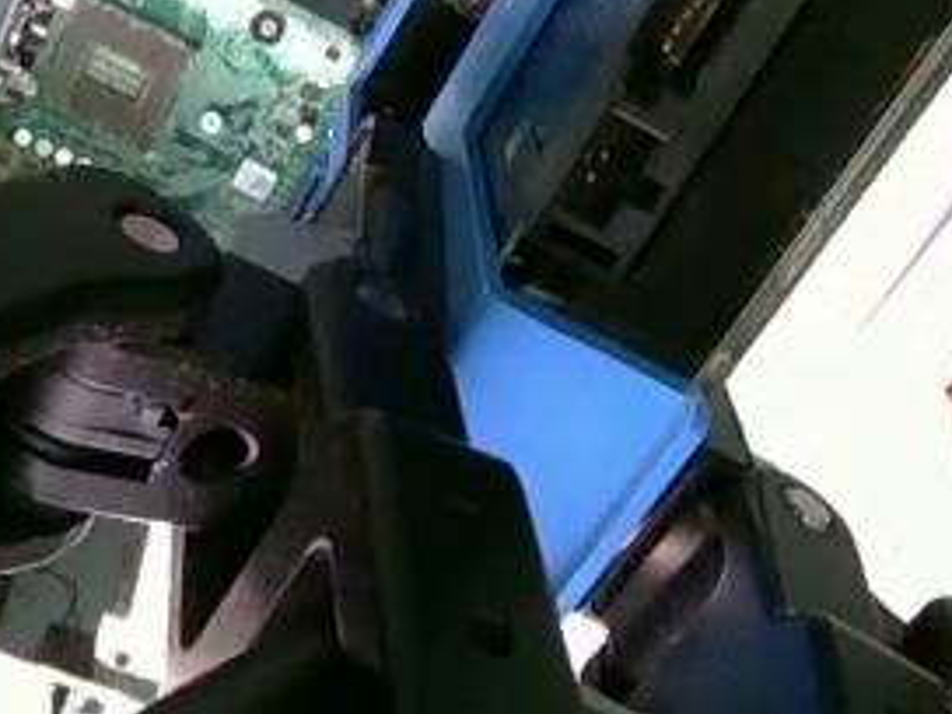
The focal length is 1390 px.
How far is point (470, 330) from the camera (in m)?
0.127
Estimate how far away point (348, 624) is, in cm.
8.4
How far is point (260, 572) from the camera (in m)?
0.102
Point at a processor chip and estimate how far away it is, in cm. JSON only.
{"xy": [113, 64], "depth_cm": 45.8}
